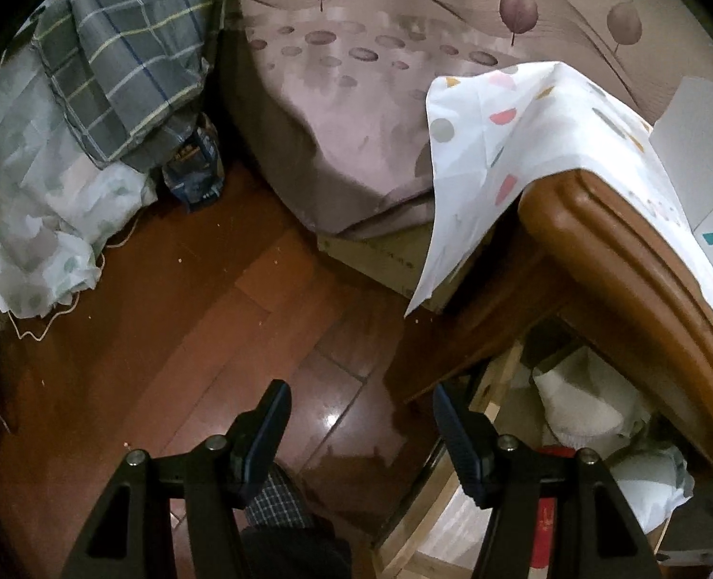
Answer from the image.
- farther from lens, the drawer at x=442, y=492 or the dotted white cloth at x=500, y=135: dotted white cloth
- the pink-brown sheet at x=347, y=121 vs the cream garment at x=580, y=401 depth delta (cm): 21
- front-most of the surface at x=583, y=228, the surface at x=292, y=164: surface at x=583, y=228
- estimated depth of the surface at x=424, y=406 (cm): 49
- the surface at x=287, y=249 depth estimate (cm): 64
- the surface at x=286, y=171 depth estimate (cm): 55
- the surface at x=251, y=457 distance from lens (cm): 7
